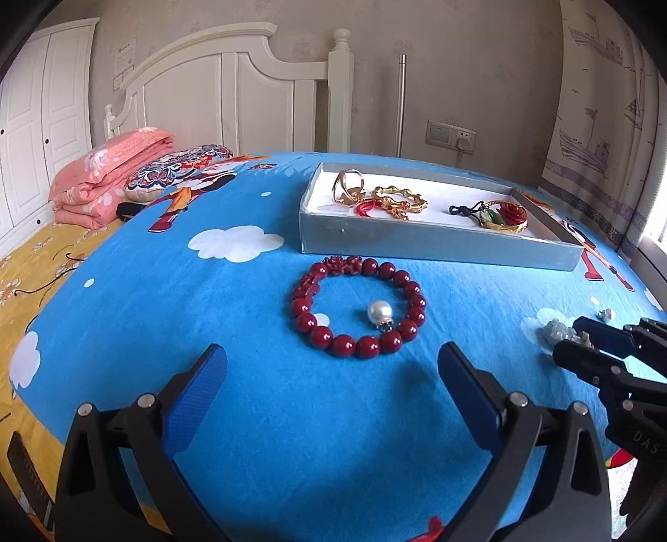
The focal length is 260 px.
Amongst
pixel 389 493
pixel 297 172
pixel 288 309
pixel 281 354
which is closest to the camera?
pixel 389 493

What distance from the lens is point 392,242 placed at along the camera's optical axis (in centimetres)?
18.5

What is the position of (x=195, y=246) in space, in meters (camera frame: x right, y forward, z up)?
(-0.121, 0.204, 0.025)

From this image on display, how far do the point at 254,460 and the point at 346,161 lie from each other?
47.6 centimetres

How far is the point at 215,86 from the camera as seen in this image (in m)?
0.757

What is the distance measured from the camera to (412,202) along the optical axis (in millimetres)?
288

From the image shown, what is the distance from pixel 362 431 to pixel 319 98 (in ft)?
3.061

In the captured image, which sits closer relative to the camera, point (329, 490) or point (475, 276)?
point (329, 490)

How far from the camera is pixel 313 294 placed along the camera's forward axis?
158mm

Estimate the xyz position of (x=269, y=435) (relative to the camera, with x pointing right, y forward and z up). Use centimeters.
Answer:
(-2.6, 8.9, -6.6)

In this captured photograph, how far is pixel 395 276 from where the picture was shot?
165 mm

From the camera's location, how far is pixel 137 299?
147 millimetres

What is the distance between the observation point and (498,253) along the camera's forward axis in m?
0.185

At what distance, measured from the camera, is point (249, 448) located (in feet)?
0.273

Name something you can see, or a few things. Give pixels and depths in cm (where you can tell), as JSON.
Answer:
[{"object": "folded pink quilt", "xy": [109, 175]}, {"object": "red bead bracelet", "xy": [359, 307]}, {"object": "patterned pillow", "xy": [179, 169], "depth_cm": 56.4}, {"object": "pearl earring", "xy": [380, 314], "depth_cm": 13.6}]

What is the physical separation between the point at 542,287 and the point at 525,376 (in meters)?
0.110

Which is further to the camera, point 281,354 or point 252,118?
point 252,118

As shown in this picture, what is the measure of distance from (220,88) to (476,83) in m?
0.960
